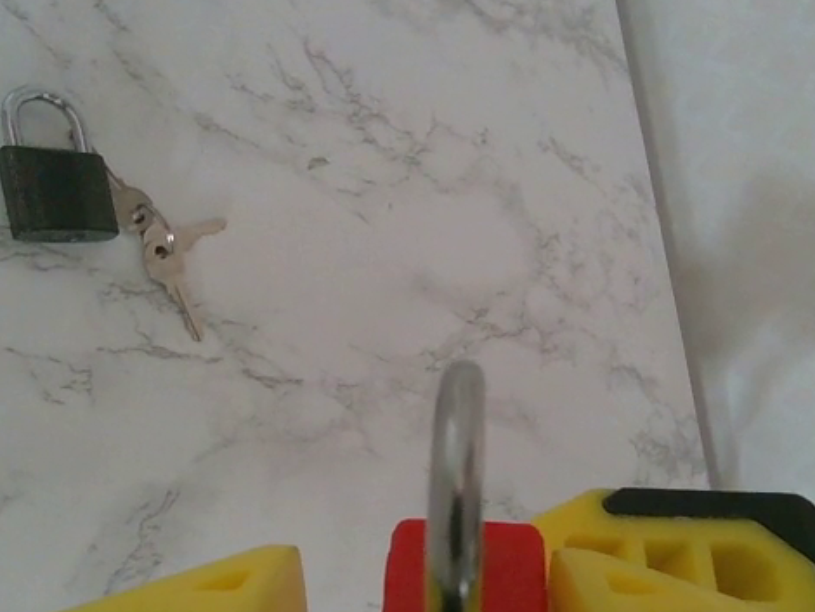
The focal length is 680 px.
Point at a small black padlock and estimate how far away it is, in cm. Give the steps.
Position in the image: (54, 188)
Endpoints: (1, 176), (99, 156)
Span in pixels = sqrt((99 - 1)**2 + (176 - 156)**2) = 100 px
Real span ~ 3.1 cm
Distance from the camera = focal length * real span / span in pixels = 680 * 3.1 / 100 = 21.1 cm
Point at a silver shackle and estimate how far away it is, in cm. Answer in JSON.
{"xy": [455, 531], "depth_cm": 5.9}
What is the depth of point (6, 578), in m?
0.20
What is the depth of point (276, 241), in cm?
29.4
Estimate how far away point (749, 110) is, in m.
0.63
